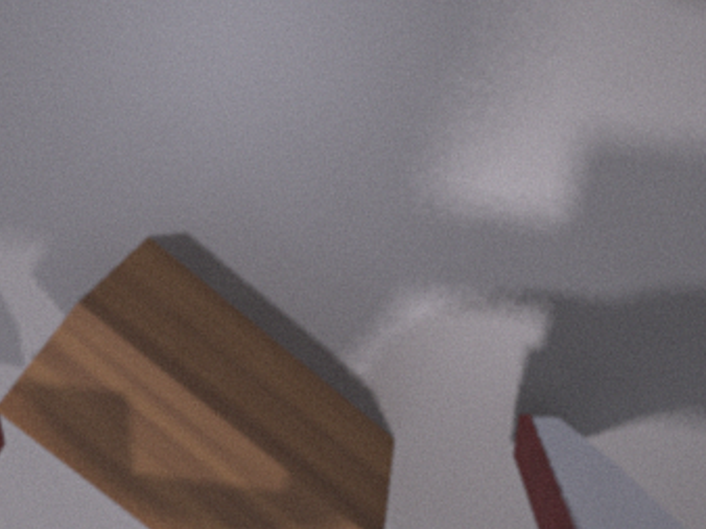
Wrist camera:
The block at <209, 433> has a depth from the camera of 11.4cm.
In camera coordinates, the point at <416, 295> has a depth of 13.2cm.
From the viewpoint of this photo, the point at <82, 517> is 16.2cm away.
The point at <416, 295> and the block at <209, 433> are 4.3cm apart.
